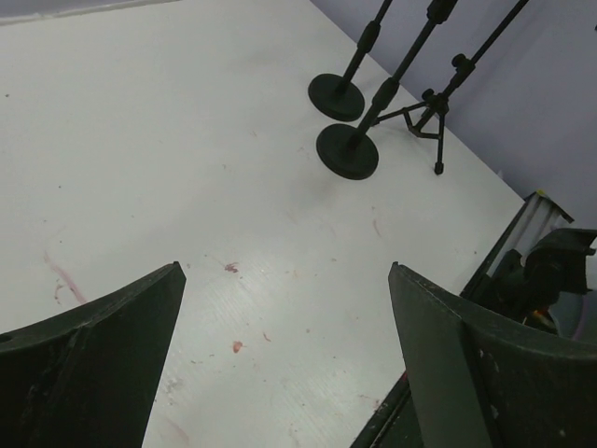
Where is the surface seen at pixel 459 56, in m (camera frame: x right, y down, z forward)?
(0.253, -0.274, 0.577)

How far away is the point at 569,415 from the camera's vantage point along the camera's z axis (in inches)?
2.16

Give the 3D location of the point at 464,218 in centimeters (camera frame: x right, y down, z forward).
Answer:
(28.3, -1.7, 63.1)

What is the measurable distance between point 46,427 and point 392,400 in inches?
16.57

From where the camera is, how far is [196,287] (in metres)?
0.413

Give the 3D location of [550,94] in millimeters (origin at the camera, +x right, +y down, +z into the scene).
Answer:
(453, -242, 654)

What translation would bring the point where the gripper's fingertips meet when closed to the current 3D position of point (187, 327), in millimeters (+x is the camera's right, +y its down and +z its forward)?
(-114, 86, 239)

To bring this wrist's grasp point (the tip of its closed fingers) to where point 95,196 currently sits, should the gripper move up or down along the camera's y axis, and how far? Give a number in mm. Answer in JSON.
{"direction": "up", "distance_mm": 56}

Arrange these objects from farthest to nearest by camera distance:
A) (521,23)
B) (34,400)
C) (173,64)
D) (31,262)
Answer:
(521,23) > (173,64) > (31,262) > (34,400)

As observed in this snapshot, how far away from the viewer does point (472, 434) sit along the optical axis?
0.261 feet

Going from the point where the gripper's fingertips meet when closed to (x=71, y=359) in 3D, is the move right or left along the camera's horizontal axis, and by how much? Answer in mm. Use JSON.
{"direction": "left", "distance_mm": 44}

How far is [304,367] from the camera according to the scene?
40.9 centimetres

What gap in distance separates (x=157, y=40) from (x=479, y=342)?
2.205ft

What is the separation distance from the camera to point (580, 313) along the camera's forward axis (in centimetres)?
61.4

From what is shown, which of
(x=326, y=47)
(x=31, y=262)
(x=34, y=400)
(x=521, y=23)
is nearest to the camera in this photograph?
(x=34, y=400)

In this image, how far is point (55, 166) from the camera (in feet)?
1.397

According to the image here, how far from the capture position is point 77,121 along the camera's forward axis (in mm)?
467

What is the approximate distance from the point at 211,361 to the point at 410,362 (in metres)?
0.302

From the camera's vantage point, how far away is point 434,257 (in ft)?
1.847

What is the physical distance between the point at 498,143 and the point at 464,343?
795 mm

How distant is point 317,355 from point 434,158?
0.452 meters

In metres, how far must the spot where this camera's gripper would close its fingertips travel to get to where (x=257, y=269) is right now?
0.306

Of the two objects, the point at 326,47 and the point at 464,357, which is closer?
the point at 464,357

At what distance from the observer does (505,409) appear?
0.066 metres

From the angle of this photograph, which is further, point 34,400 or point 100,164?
point 100,164

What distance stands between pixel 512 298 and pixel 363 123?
339 mm
